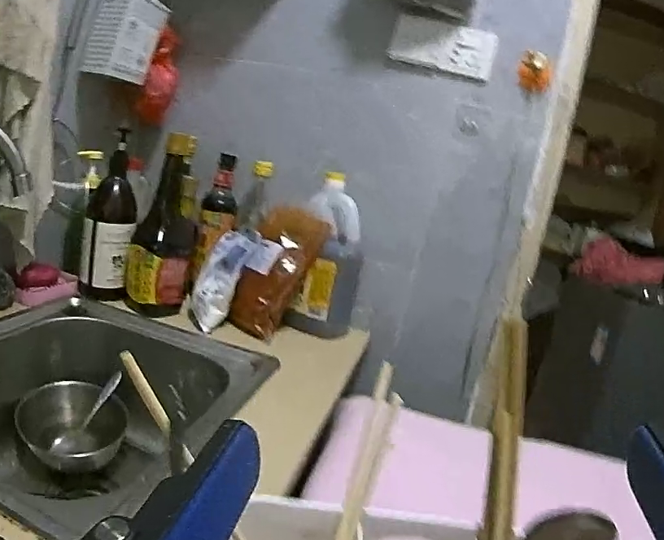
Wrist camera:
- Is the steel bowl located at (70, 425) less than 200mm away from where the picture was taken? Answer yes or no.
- no
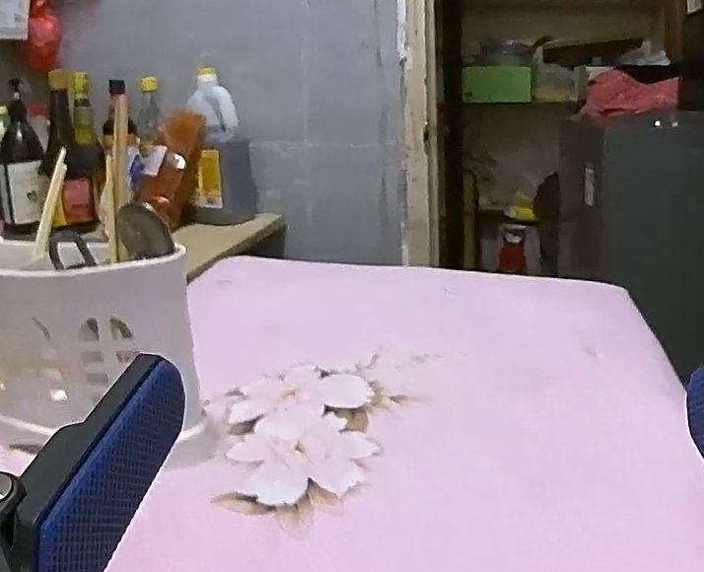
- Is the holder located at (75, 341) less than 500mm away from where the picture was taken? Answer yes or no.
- yes
